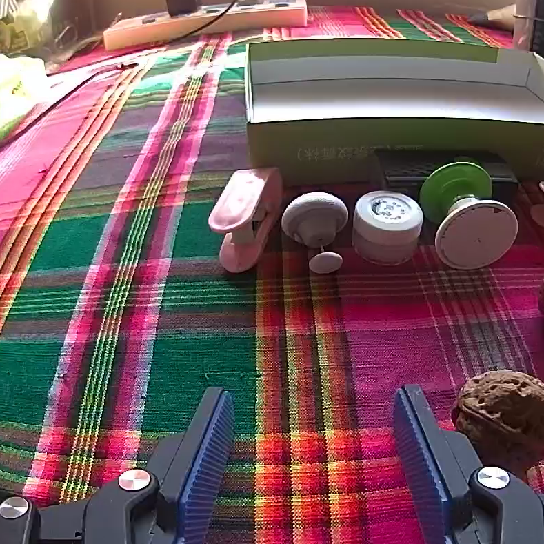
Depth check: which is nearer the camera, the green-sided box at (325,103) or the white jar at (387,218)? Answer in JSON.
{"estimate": "white jar"}

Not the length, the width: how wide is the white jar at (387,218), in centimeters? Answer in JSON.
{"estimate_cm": 2.6}

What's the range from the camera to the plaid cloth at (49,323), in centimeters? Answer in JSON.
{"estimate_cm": 14.9}

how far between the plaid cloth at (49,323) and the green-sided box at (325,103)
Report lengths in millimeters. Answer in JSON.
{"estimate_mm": 215}

